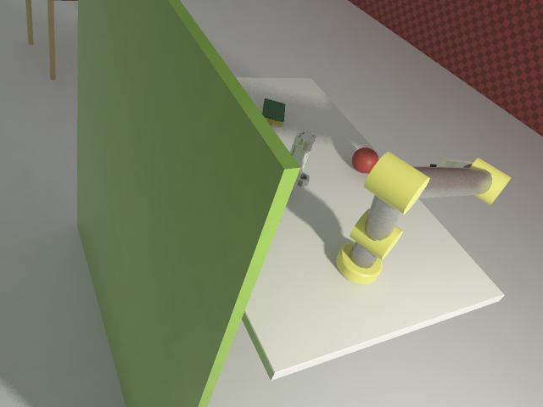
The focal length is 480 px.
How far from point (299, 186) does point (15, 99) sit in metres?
1.740

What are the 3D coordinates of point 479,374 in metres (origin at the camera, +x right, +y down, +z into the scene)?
(0.826, 0.677, 1.907)

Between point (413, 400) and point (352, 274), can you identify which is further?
point (413, 400)

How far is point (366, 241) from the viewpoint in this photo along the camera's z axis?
3.579ft

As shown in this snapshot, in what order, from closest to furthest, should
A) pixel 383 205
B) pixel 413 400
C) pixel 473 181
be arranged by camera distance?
1. pixel 383 205
2. pixel 473 181
3. pixel 413 400

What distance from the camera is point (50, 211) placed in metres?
1.938

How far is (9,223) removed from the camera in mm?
1844

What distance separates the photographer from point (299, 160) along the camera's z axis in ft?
4.048

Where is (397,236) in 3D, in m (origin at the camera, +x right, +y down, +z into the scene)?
(0.280, 0.072, 1.069)

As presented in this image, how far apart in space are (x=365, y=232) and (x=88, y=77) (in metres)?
0.866

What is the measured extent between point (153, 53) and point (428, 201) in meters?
2.179

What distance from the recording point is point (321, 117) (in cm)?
169.5

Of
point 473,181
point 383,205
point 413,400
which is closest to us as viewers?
point 383,205

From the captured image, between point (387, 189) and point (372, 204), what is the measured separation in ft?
0.351

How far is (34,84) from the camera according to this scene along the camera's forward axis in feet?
8.272

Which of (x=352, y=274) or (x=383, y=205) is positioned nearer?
(x=383, y=205)

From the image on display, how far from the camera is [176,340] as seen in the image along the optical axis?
91.0cm

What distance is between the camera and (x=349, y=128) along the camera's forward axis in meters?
1.692

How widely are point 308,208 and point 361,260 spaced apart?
243 millimetres

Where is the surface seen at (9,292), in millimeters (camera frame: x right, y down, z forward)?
(-879, 301, 1638)

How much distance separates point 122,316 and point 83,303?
0.419m

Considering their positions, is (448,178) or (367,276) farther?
(367,276)

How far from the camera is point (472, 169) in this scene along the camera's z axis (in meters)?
1.107
